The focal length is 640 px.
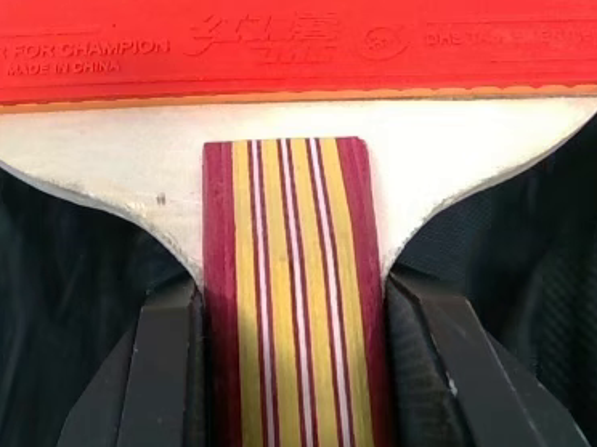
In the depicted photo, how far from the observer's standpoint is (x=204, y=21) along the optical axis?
0.11 m

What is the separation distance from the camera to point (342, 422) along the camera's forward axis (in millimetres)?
77

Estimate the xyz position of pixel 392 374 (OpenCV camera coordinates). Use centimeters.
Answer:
(1.2, 1.9, 8.3)

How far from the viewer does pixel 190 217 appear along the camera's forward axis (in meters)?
0.09

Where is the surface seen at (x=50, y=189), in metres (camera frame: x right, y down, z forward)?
(-0.040, -0.005, 0.098)

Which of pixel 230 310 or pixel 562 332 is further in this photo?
pixel 562 332

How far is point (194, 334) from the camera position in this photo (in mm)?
74

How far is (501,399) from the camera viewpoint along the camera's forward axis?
0.07m

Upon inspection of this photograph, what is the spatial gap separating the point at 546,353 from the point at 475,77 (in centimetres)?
5.1

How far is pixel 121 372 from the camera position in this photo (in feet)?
0.22

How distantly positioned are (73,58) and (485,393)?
0.267 ft

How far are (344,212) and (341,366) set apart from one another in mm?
24

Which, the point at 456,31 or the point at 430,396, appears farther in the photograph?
the point at 456,31

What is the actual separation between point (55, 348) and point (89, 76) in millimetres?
51

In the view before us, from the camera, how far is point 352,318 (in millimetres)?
84

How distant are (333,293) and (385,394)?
0.01 m

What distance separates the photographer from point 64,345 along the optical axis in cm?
11.6

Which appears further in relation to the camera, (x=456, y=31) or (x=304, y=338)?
(x=456, y=31)

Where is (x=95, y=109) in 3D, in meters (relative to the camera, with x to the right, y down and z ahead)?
(-0.033, -0.019, 0.102)

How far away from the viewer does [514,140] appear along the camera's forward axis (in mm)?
108
